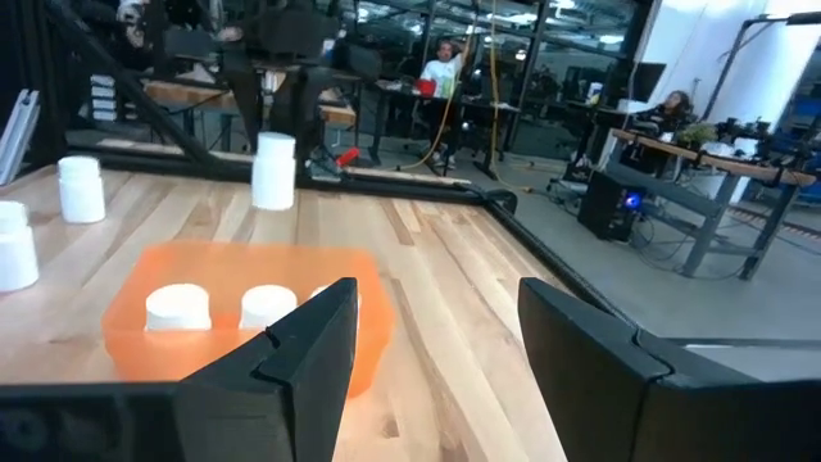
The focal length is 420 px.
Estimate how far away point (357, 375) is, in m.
0.31
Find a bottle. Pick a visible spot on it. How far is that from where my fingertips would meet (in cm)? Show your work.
Where the fingertips would meet: at (447, 301), depth ~ 10.9 cm
Bottle: at (78, 167), depth ~ 47.1 cm
Ahead = object depth - fingertip depth = 47.1 - 10.9 = 36.2 cm
Right of the fingertips ~ -38.4 cm
Down from the fingertips ~ -9.0 cm
Total distance = sqrt(ahead**2 + right**2 + down**2) = sqrt(36.2**2 + (-38.4)**2 + (-9.0)**2) = 53.5 cm
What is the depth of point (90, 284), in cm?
38.5
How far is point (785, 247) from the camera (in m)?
4.19
